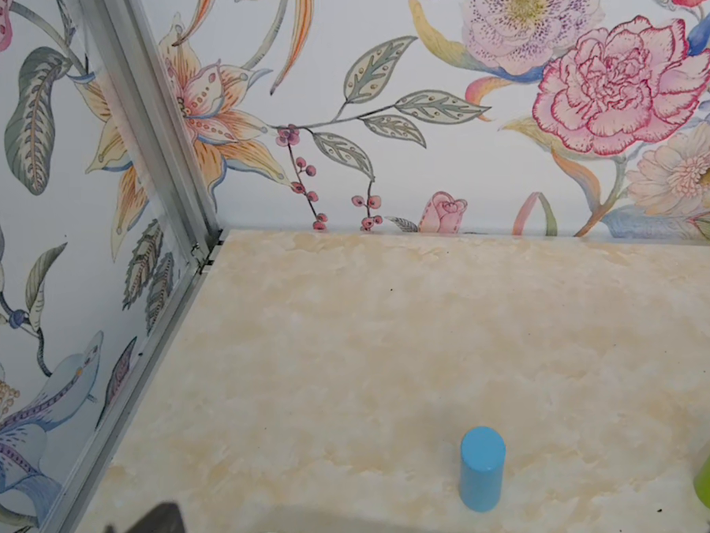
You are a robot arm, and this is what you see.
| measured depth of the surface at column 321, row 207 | 62 cm. |
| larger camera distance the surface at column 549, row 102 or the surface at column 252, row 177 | The surface at column 252, row 177. |
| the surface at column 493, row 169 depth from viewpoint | 54 cm. |
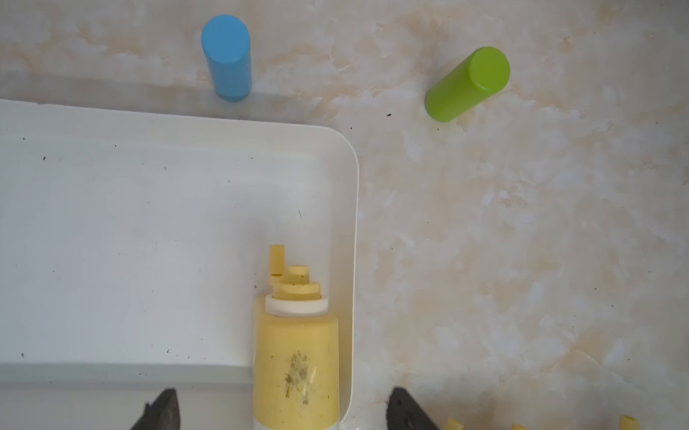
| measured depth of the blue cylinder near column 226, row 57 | 19 cm. |
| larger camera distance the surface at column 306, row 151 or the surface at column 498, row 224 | The surface at column 498, row 224. |
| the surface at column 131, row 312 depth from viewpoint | 21 cm. |
